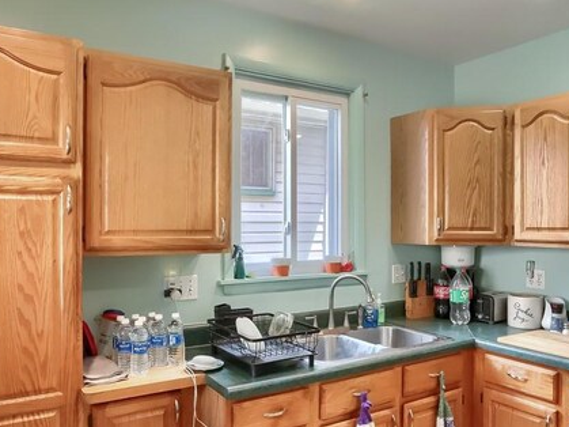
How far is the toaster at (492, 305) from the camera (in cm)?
282.2
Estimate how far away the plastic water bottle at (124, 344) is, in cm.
183.7
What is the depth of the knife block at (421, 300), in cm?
297.9
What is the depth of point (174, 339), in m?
1.97
